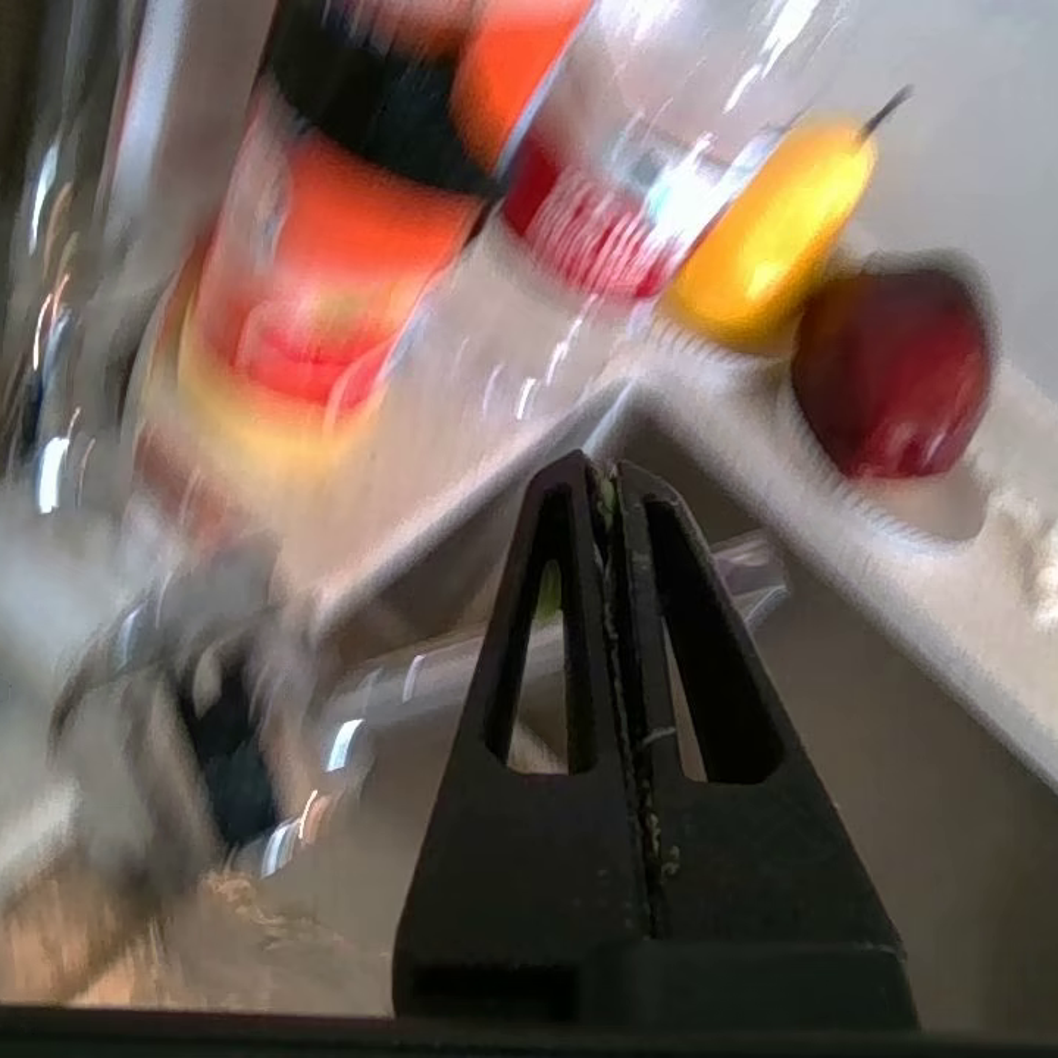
Prompt: gripper aperture needed for the red fruit at pixel (891, 372) in millimeters?
Response: 70

